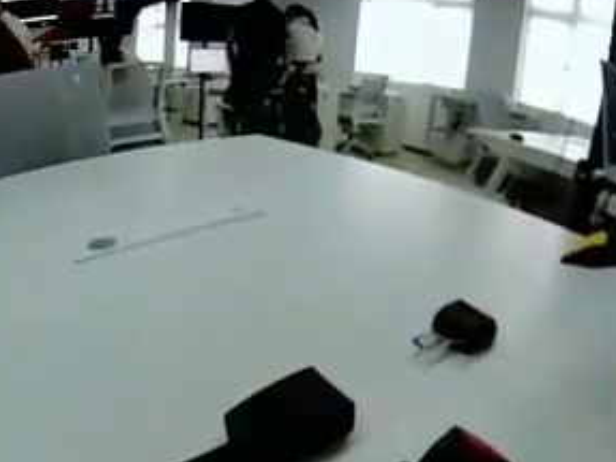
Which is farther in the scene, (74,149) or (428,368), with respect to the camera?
(74,149)

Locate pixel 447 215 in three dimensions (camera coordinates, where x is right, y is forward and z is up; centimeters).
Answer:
(23.4, 74.3, 2.9)

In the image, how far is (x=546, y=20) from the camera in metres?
3.918

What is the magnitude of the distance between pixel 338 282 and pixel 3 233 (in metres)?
0.498

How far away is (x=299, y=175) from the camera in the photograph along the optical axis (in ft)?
2.951

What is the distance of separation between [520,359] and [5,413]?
1.439 feet

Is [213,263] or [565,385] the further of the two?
[213,263]

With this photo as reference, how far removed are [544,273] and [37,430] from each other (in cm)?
59.8

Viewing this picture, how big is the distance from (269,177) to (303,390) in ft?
2.058

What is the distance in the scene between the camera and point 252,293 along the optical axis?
457 millimetres

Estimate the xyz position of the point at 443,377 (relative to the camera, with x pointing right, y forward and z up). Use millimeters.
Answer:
(112, 349, -118)

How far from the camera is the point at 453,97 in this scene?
4648mm

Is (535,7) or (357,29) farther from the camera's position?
(357,29)

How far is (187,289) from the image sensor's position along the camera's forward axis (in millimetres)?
455

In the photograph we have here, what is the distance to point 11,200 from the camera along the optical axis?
71.2 cm

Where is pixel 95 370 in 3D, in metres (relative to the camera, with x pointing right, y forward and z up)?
(-0.172, 0.325, -0.108)

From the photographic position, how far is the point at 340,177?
908mm

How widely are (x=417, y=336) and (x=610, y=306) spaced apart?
297 millimetres

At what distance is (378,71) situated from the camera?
5420 millimetres

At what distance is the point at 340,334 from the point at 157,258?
0.247 m

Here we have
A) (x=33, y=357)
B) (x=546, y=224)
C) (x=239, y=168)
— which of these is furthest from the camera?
(x=239, y=168)

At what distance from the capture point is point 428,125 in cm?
494.7

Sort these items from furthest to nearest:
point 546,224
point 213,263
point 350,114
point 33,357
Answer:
point 350,114 → point 546,224 → point 213,263 → point 33,357
